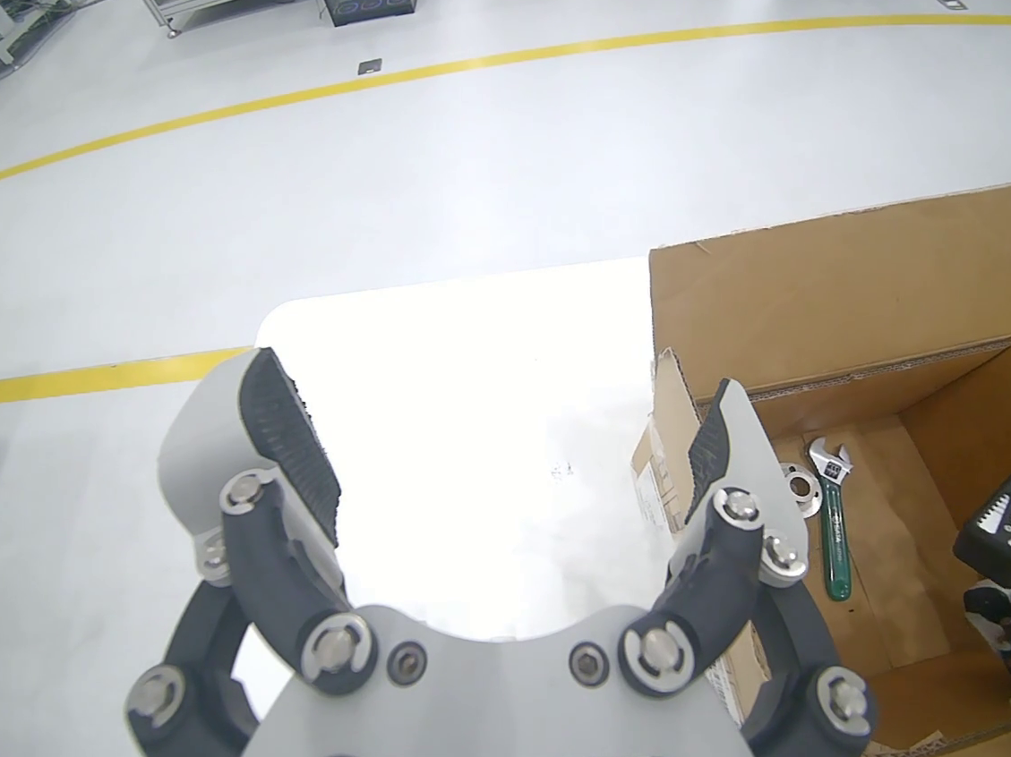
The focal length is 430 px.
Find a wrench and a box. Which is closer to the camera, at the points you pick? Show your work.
Wrench: at (835, 468), depth ≈ 41.4 cm
Box: at (874, 330), depth ≈ 30.4 cm
Depths: 30.4 < 41.4
Answer: box
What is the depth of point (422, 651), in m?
0.062
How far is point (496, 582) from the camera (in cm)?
42.6
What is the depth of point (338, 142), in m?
1.754
